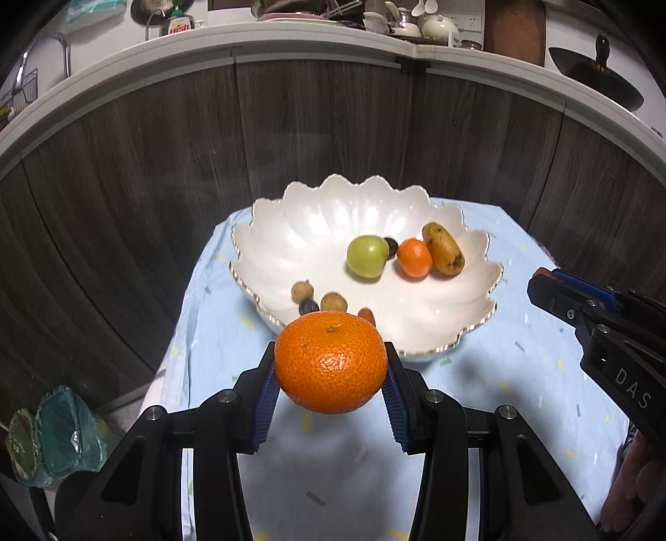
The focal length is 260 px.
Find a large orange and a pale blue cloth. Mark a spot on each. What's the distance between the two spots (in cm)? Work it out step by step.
Large orange: at (331, 363), depth ≈ 8.6 cm
Pale blue cloth: at (324, 477), depth ≈ 15.1 cm
Offset in the image plane ≈ 11.7 cm
Depth offset = 15.1 - 8.6 = 6.5 cm
Total distance = √(offset in the image plane² + depth offset²) = √(11.7² + 6.5²) = 13.4 cm
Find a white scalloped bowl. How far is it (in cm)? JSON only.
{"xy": [296, 237], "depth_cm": 32.4}
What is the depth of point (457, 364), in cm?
21.9
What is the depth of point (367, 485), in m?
0.145
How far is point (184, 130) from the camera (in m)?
0.307
